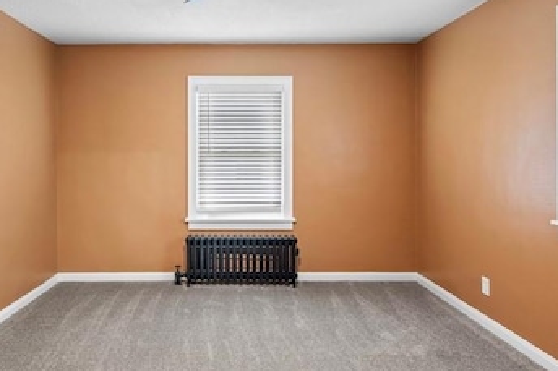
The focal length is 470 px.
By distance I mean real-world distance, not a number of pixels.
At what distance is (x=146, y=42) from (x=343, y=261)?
307cm

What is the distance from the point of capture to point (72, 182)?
482 centimetres

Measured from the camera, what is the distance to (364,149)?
5094mm

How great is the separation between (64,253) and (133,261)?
743mm

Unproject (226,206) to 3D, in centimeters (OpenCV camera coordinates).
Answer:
(-58, 22, 504)

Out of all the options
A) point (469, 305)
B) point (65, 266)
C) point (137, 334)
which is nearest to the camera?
point (137, 334)

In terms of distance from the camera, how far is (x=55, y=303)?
4.14m

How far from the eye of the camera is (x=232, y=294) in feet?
14.9

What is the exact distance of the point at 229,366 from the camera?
3015mm

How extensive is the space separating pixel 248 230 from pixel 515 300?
8.14ft

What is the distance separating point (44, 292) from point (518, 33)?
453 centimetres

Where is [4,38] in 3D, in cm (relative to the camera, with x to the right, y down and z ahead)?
(-224, -120, 358)

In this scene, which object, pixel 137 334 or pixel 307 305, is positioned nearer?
pixel 137 334

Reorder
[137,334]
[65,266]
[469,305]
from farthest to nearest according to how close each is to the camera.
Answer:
[65,266], [469,305], [137,334]

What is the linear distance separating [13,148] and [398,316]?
349cm

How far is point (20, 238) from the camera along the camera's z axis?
13.0ft

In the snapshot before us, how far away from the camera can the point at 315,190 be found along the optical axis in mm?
5075

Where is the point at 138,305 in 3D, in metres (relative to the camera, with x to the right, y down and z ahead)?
(-1.25, 1.05, 4.15)

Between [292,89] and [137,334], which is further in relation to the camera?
[292,89]

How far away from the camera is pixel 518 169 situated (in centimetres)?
341

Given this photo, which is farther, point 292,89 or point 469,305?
point 292,89

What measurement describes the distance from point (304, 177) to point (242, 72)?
1.29 m

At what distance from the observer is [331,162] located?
5.07 m
